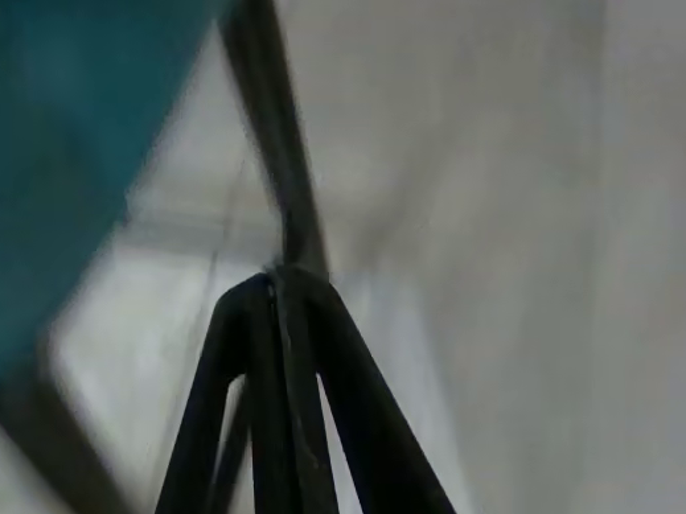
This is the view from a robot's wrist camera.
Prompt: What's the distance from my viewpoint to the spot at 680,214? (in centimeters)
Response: 58.0

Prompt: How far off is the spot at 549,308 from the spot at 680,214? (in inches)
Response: 12.2

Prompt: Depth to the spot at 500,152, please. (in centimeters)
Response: 99.4

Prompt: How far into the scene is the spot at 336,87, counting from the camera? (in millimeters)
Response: 1054

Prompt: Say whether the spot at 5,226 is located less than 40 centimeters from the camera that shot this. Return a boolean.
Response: True

